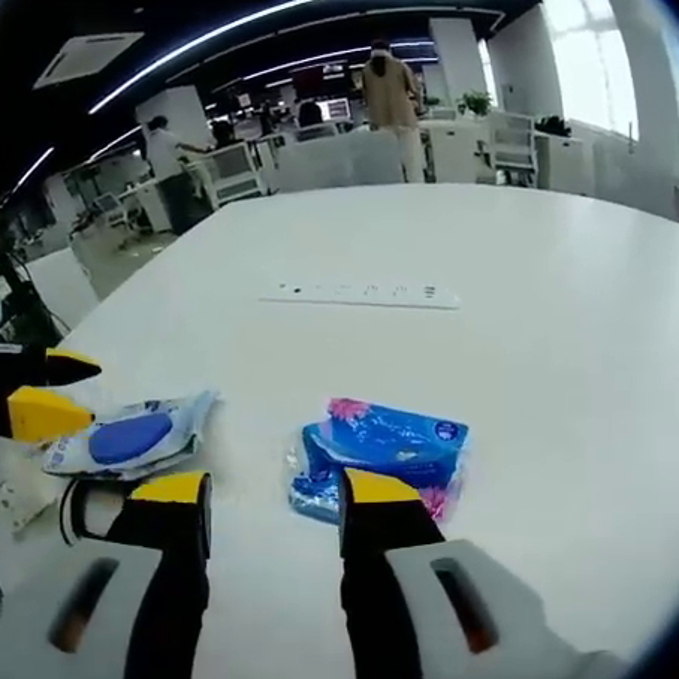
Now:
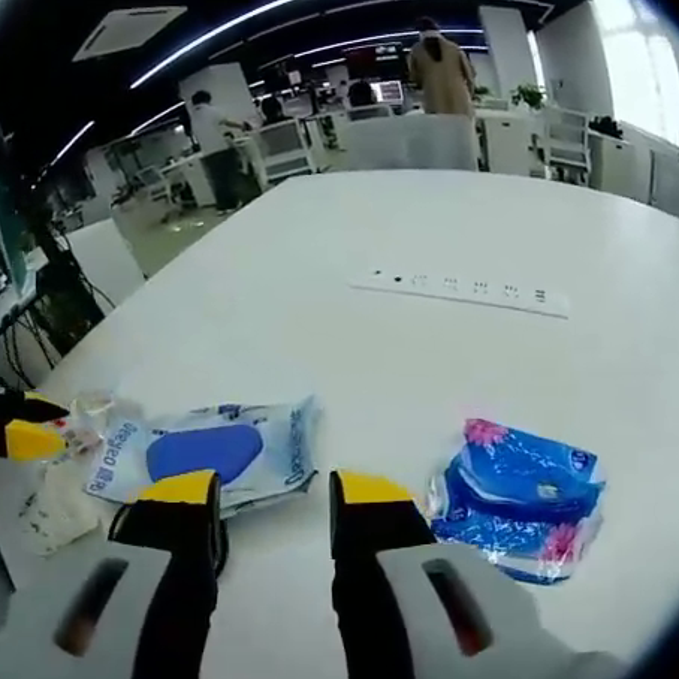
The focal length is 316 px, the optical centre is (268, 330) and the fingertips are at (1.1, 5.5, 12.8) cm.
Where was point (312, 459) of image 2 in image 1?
[199, 431]
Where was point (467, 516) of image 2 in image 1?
[328, 477]
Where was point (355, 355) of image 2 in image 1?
[252, 355]
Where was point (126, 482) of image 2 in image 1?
[73, 461]
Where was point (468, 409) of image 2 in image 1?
[338, 391]
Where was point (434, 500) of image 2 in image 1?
[294, 461]
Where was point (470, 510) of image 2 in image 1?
[331, 472]
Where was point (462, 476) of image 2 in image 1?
[315, 441]
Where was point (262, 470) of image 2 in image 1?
[167, 442]
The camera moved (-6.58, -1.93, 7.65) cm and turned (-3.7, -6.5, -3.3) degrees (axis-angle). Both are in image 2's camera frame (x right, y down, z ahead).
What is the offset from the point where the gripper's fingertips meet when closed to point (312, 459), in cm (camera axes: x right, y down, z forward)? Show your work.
Match in image 1: (199, 431)
Lens distortion: too large to triangulate
Estimated depth: about 18.5 cm
Right of the camera: about 2.7 cm
Down from the camera: about 8.1 cm
Offset = (right, down, depth) - fingertips = (2.7, 8.1, 18.5) - (1.1, 5.5, 12.8) = (1.6, 2.6, 5.7) cm
Would the fingertips close on that exact spot? no
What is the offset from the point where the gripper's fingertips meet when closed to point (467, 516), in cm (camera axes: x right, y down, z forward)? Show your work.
Match in image 1: (328, 477)
Lens distortion: too large to triangulate
Estimated depth: about 15.4 cm
Right of the camera: about 13.4 cm
Down from the camera: about 12.6 cm
Offset = (right, down, depth) - fingertips = (13.4, 12.6, 15.4) - (1.1, 5.5, 12.8) = (12.3, 7.1, 2.6) cm
Would the fingertips close on that exact spot? no
